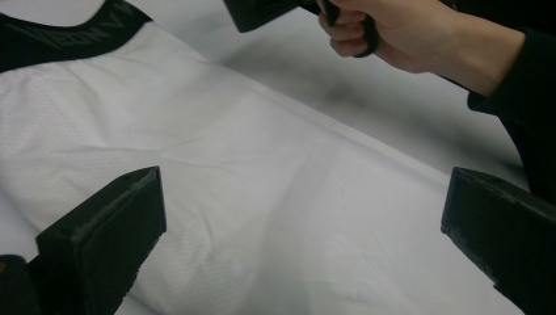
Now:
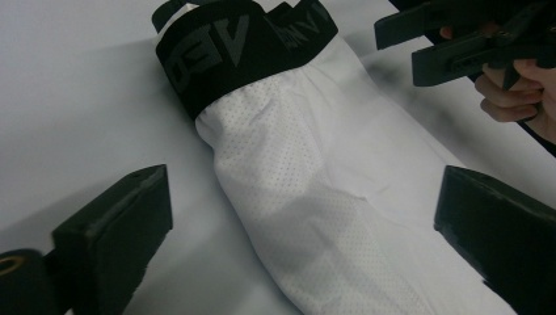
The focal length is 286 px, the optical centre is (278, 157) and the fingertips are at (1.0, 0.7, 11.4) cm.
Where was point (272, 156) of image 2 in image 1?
[11, 132]
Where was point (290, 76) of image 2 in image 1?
[51, 67]
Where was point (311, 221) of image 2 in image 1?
[63, 175]
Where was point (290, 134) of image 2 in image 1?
[44, 112]
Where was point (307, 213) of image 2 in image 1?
[57, 169]
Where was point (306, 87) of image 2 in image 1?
[86, 73]
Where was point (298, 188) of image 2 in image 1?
[50, 152]
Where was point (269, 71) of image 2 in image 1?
[6, 67]
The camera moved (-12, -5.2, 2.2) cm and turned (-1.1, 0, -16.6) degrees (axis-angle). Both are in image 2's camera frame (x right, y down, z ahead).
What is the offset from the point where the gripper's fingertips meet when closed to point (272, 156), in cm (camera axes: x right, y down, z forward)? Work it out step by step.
Same point in image 1: (11, 132)
Lens distortion: small
With the camera's turn undone = (11, 132) rotated by (1.1, 0, 16.6) degrees = (29, 51)
Disparity in x = 29 - 272 = -243 px
Pixels from centre = 29 - 278 = -249 px
Depth = (focal length * move right - pixels from centre * move ahead) / disparity = (286 * (-12) - (-249) * 2.2) / (-243) = (-3432 - (-547.8)) / (-243) = -2884.2 / (-243) = 11.9 cm
Right of the camera = (x - centre x) * depth / focal length = (272 - 278) * 11.9 / 286 = -0.2 cm
Down from the camera = (y - centre y) * depth / focal length = (156 - 157) * 11.9 / 286 = 0.0 cm
From the fingertips = (right, down, depth) - fingertips = (-0.2, 0.0, 11.9) - (1.0, 0.7, 11.4) = (-1.2, -0.7, 0.5) cm
Between the fingers? maybe
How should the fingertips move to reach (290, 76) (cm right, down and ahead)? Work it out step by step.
Same point in image 1: (51, 67)
Lens distortion: small
With the camera's turn undone = (51, 67) rotated by (1.1, 0, 16.6) degrees = (85, -1)
Disparity in x = 85 - 290 = -205 px
Pixels from centre = 85 - 278 = -193 px
Depth = (focal length * move right - pixels from centre * move ahead) / disparity = (286 * (-12) - (-193) * 2.2) / (-205) = (-3432 - (-424.6)) / (-205) = -3007.4 / (-205) = 14.7 cm
Right of the camera = (x - centre x) * depth / focal length = (290 - 278) * 14.7 / 286 = 0.6 cm
Down from the camera = (y - centre y) * depth / focal length = (76 - 157) * 14.7 / 286 = -4.2 cm
From the fingertips = (right, down, depth) - fingertips = (0.6, -4.2, 14.7) - (1.0, 0.7, 11.4) = (-0.4, -4.9, 3.3) cm
Between the fingers? no
